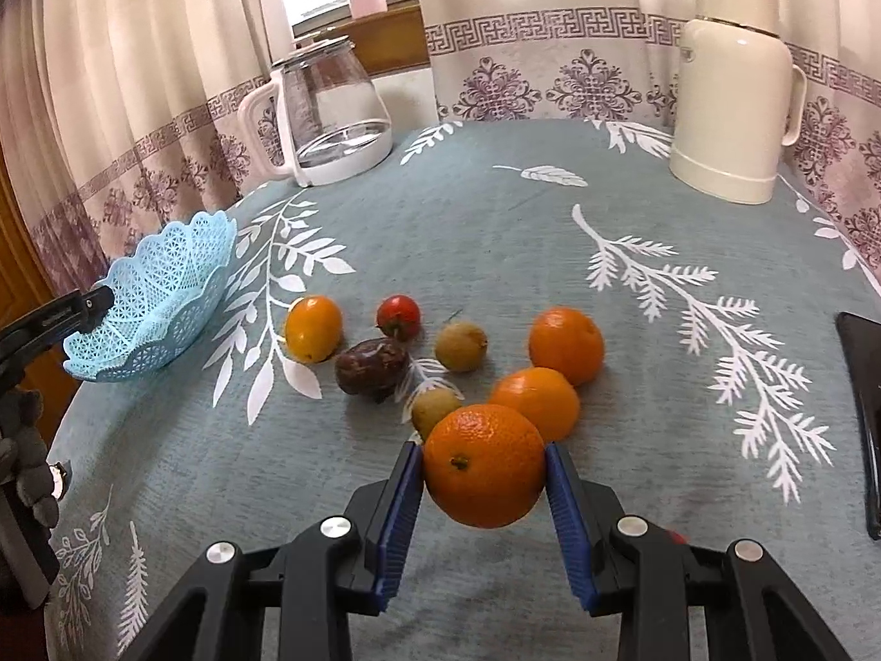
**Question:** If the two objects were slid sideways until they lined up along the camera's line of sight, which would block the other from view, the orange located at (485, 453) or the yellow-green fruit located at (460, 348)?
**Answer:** the orange

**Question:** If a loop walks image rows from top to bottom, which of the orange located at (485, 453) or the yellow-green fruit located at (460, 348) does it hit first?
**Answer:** the yellow-green fruit

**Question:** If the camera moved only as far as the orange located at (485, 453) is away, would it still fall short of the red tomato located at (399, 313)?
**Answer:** yes

